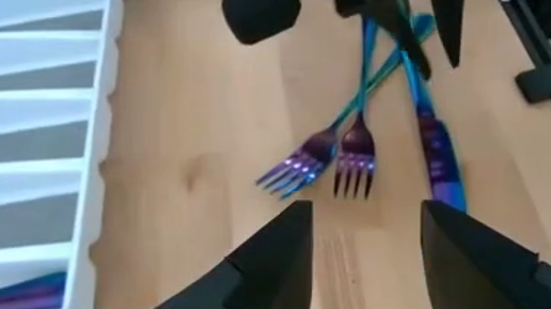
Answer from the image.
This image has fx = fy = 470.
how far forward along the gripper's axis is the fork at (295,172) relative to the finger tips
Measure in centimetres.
19.4 centimetres in the pointing direction.
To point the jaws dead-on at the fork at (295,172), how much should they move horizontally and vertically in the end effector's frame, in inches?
Go 1.4 inches left and 2.8 inches down.
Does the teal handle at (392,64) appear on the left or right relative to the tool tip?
Right, no doubt.
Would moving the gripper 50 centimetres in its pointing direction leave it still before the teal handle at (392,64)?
Nope.
